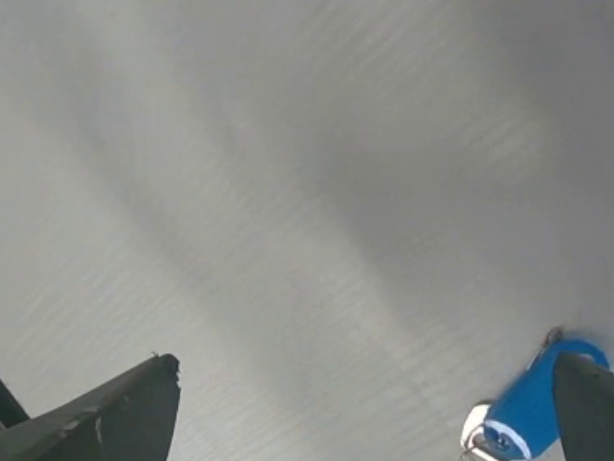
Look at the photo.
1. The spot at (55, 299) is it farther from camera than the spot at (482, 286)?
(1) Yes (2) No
1
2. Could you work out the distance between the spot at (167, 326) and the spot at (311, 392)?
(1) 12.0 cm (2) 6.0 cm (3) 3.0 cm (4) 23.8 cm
2
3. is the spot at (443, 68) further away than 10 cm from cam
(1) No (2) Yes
2
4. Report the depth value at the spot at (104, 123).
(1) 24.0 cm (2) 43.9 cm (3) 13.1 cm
1
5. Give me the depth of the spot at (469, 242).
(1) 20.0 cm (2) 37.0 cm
1
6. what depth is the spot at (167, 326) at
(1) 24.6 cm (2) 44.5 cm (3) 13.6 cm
1
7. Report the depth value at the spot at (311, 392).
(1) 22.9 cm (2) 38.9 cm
1
